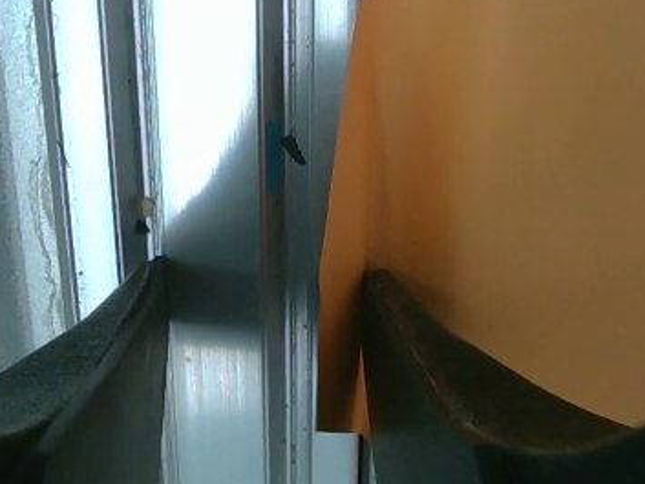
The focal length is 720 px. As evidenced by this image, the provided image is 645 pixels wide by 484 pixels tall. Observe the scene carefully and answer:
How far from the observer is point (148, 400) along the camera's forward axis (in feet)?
0.322

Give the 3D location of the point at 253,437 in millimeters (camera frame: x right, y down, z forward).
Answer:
(-15, 42, 158)

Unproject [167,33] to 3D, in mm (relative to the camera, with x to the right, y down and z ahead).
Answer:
(-29, -39, 129)

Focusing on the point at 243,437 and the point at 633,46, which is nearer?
the point at 633,46

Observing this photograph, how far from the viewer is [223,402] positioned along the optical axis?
0.511 ft

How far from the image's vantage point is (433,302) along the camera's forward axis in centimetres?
14.3

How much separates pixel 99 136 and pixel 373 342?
6.7 cm

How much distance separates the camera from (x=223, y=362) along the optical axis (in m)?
0.152

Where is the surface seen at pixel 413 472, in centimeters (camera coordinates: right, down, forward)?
(1.0, 2.5, 8.2)

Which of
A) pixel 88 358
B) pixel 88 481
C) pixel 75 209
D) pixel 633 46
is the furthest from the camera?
pixel 75 209

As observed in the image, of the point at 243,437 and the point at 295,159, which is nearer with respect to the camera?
the point at 295,159

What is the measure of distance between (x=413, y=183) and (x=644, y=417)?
65 mm

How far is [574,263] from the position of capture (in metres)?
0.137

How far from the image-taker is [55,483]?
0.193ft

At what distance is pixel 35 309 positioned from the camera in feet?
0.496

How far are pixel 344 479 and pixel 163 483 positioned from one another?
0.058 metres

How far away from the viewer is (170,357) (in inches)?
4.52

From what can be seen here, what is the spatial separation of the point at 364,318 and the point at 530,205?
37 mm

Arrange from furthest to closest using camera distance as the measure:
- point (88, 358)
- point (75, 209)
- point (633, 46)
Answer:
point (75, 209), point (633, 46), point (88, 358)

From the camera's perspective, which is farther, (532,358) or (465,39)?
(532,358)

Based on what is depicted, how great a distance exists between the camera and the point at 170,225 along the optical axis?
14.3cm

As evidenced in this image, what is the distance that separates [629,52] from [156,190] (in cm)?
9.0

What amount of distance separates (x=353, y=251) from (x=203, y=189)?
0.031 m
